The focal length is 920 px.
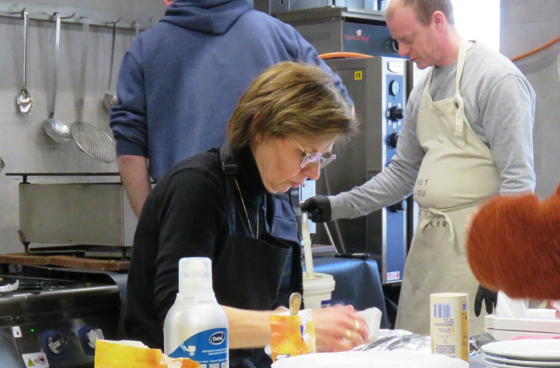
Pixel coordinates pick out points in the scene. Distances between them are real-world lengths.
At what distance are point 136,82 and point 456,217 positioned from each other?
1175 mm

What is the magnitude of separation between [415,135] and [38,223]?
4.51ft

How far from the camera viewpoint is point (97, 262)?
114 inches

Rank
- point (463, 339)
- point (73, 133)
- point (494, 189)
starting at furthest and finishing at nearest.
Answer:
point (73, 133), point (494, 189), point (463, 339)

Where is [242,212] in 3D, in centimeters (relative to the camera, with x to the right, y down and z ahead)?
(-8, 6, 196)

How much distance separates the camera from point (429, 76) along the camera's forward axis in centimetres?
335

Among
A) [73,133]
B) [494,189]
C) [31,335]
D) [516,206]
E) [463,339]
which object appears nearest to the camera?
[516,206]

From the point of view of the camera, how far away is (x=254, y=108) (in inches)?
73.5

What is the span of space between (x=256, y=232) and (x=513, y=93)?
54.2 inches

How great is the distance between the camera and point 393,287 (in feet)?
13.4

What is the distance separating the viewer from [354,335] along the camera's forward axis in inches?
63.9

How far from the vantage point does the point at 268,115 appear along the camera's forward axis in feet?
6.05

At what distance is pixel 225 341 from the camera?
1.01 meters

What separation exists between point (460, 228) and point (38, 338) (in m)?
1.45

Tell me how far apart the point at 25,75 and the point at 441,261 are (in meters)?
1.80

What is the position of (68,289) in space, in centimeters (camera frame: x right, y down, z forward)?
(-62, 31, 270)

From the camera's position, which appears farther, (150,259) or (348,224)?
(348,224)

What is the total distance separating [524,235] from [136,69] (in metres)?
1.86

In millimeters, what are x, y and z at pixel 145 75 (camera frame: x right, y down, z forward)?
(-415, -334, 2884)

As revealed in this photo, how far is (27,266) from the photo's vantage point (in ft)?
10.3

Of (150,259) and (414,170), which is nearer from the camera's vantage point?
(150,259)

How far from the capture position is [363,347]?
1922 mm
